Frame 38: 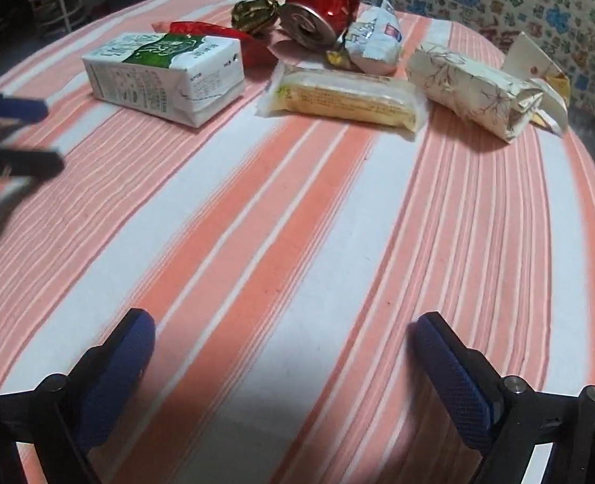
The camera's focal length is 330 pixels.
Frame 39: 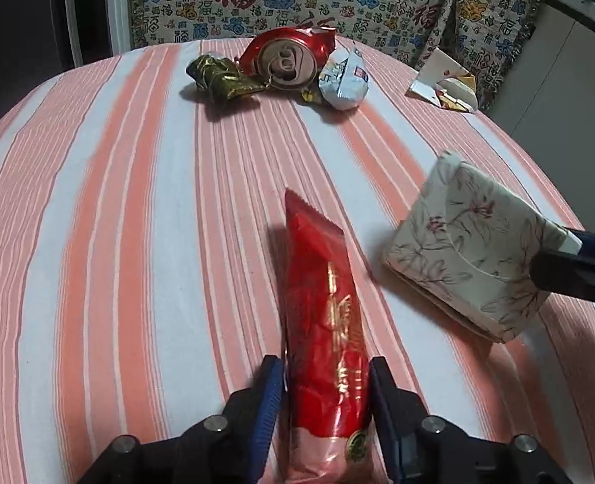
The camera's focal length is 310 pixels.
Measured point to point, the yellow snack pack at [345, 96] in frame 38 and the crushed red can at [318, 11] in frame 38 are 0.085 m apart.
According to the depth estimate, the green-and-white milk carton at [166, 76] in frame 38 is 0.147 m from the camera.
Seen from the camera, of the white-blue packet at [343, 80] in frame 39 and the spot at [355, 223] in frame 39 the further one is the white-blue packet at [343, 80] in frame 39.
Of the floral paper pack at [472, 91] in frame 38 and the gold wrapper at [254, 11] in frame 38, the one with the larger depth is the gold wrapper.
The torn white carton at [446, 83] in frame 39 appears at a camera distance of 0.299 m.
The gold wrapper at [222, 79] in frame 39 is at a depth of 0.221 m.
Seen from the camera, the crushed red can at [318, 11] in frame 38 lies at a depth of 0.190 m.
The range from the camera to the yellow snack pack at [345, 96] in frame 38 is 0.169 m.
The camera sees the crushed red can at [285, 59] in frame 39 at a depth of 0.236 m.
